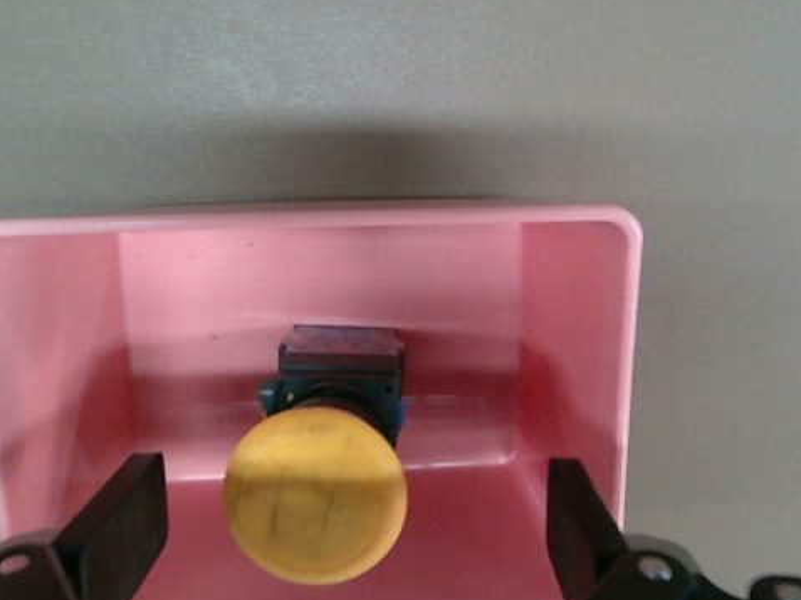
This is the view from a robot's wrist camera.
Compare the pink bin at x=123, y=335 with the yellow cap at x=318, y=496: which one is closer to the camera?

The yellow cap is nearer the lens.

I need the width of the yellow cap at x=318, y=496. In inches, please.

Approximately 1.5 in.

